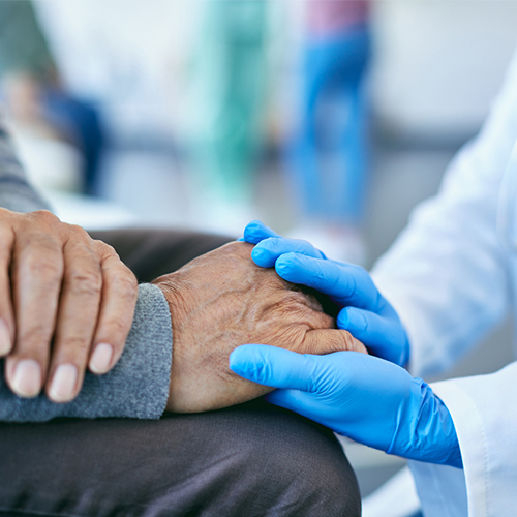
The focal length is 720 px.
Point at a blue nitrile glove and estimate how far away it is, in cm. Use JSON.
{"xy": [356, 400], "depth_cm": 43.0}
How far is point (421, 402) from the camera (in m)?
0.448
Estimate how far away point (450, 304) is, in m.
0.631
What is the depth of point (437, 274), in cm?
63.7
